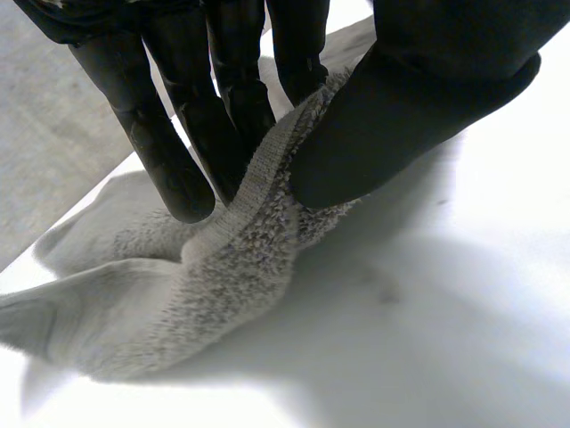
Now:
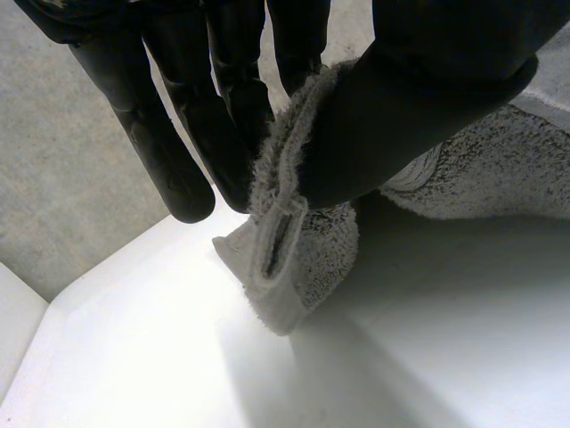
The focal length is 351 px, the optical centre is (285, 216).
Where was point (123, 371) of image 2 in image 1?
out of view
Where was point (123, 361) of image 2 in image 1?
out of view
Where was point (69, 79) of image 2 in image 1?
out of view
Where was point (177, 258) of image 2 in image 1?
out of view
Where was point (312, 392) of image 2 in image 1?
out of view
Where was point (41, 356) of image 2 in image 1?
out of view
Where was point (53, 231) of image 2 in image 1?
out of view
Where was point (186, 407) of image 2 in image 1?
out of view
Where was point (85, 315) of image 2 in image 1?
out of view
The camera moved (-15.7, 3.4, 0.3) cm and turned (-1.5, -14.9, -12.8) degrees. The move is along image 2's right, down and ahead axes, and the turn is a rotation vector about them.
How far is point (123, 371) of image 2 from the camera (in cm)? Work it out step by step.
In image 1: out of view, so can't triangulate
Depth by eye ≈ 32.5 cm
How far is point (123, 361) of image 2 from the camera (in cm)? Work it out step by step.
In image 1: out of view, so can't triangulate
Depth by eye ≈ 33.9 cm
